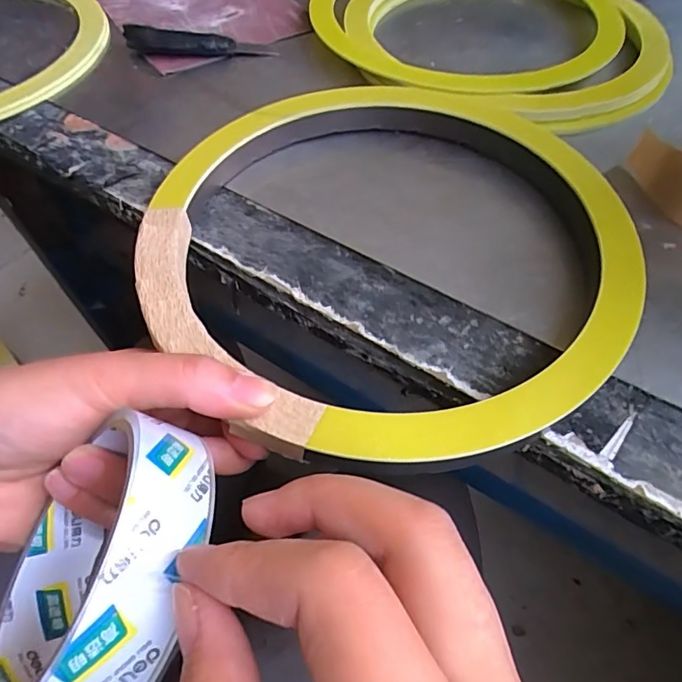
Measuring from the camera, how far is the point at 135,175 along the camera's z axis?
0.919 ft

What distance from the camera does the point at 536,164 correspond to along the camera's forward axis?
0.271 meters

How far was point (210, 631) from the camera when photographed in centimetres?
11.0

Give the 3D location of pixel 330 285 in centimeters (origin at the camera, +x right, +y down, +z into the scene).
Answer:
(-0.5, -2.6, 23.6)

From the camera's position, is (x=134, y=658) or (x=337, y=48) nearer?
(x=134, y=658)

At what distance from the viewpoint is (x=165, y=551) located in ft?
0.413

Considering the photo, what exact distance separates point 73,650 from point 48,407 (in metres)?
0.077

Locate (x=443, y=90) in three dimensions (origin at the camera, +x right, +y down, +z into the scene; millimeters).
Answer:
(63, -155, 307)

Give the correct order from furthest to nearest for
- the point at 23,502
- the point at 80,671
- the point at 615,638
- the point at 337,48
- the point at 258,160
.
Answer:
the point at 615,638 > the point at 337,48 > the point at 258,160 > the point at 23,502 > the point at 80,671

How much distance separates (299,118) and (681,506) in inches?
10.27

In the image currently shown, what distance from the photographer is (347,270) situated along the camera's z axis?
9.49 inches

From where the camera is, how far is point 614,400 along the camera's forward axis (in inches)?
7.92

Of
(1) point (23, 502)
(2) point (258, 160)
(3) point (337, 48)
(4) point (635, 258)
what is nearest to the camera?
(1) point (23, 502)

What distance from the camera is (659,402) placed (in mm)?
200

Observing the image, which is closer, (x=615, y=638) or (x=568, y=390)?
(x=568, y=390)

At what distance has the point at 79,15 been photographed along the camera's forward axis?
0.369m

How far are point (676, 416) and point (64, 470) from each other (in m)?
0.230

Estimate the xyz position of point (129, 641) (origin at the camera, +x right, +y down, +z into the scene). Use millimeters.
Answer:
(-51, 72, 118)

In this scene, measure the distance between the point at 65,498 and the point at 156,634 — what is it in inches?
2.97

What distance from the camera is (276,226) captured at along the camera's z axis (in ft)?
0.846

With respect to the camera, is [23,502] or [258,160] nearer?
[23,502]

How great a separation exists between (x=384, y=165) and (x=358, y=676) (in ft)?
0.850

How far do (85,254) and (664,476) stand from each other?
551 mm
